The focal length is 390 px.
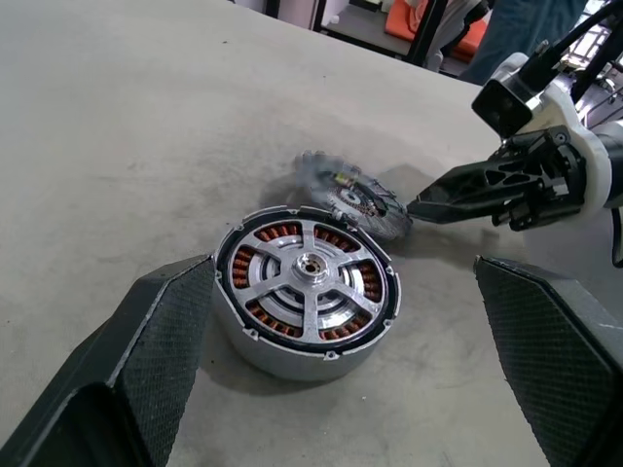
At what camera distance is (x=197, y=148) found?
282mm

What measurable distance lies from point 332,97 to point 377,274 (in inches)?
10.39

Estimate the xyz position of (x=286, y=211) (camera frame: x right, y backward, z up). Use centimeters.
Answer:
(-1.4, -20.8, 1.4)

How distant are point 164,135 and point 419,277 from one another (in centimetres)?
21.0

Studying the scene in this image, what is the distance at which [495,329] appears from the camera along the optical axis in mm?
94

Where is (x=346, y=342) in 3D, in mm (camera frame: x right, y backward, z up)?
(14, -163, -45)

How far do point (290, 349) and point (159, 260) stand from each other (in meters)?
0.095

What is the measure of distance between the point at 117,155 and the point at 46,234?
3.17 inches

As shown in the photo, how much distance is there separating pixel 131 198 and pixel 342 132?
0.195 m

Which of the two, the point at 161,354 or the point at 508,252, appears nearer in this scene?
the point at 161,354

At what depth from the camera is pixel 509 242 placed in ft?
0.951

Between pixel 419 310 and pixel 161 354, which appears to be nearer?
pixel 161 354

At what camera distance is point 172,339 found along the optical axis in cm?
7.5

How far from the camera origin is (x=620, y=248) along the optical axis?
25.5cm

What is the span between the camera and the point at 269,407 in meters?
0.162

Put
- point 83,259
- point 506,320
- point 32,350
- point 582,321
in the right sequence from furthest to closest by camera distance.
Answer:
1. point 83,259
2. point 32,350
3. point 506,320
4. point 582,321

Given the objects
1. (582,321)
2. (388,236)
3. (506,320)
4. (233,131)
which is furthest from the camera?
(233,131)

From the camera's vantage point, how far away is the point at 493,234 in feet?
0.959

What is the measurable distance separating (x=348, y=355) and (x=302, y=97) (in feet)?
0.971

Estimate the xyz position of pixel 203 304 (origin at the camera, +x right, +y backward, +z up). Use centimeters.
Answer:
(-2.7, -9.5, -1.7)

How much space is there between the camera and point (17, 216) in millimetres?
203

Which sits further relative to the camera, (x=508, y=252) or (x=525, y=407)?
(x=508, y=252)

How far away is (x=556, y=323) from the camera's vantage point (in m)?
0.070
